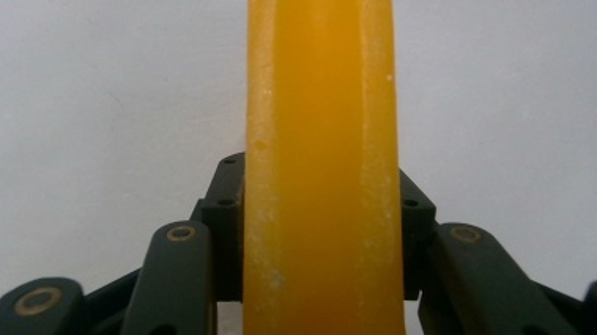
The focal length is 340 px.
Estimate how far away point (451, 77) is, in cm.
14.1
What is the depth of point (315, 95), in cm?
7.4
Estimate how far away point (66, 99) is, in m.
0.130
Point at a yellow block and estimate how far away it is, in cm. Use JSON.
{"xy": [325, 324], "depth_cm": 6.9}
